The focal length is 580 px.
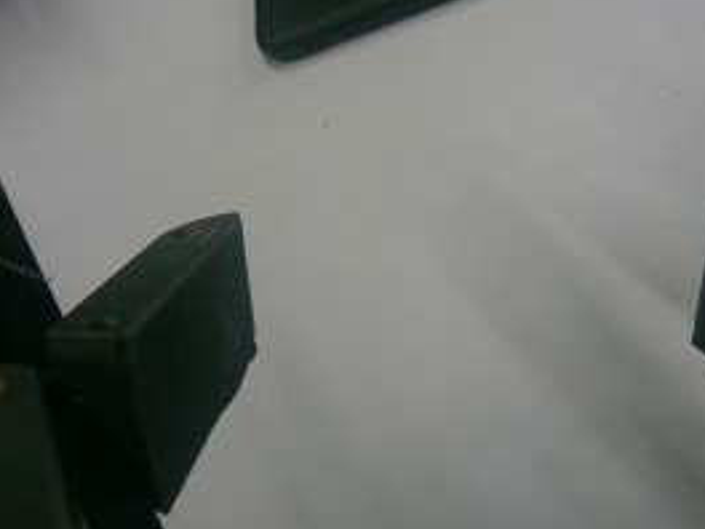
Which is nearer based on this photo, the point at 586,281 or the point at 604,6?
the point at 586,281

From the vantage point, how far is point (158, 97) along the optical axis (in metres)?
0.250

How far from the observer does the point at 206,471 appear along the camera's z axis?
17.2 cm

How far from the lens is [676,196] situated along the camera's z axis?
141 mm

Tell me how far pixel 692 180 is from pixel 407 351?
3.48 inches

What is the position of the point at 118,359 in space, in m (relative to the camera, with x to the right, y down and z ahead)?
(-0.026, 0.011, 0.070)

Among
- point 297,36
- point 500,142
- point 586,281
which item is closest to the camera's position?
point 586,281

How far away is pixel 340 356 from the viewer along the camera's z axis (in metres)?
0.167

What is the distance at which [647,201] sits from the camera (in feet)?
0.471

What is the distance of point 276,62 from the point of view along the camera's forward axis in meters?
0.228

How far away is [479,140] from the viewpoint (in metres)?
0.174

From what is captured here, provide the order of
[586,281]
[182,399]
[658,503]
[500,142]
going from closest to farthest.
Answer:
[182,399] < [658,503] < [586,281] < [500,142]

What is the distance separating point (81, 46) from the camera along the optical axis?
289 millimetres

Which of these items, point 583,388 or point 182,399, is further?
point 583,388

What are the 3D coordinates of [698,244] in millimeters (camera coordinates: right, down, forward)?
(86, -5, 134)

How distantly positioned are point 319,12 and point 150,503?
0.602 feet

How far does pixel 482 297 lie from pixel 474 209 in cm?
2.7

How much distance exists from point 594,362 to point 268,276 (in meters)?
0.102

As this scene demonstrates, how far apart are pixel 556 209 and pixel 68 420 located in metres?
0.125

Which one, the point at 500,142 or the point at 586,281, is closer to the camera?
the point at 586,281

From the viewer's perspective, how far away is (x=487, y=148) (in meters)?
0.172

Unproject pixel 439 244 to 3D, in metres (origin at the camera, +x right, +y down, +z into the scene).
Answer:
(0.025, -0.006, 0.166)

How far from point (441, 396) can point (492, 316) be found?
0.025 meters
